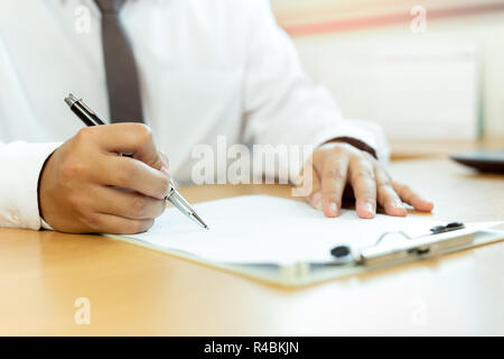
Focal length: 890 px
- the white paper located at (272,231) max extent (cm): 24.9
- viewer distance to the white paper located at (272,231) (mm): 706
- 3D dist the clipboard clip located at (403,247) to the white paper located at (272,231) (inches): 4.5
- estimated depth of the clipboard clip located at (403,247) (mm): 639
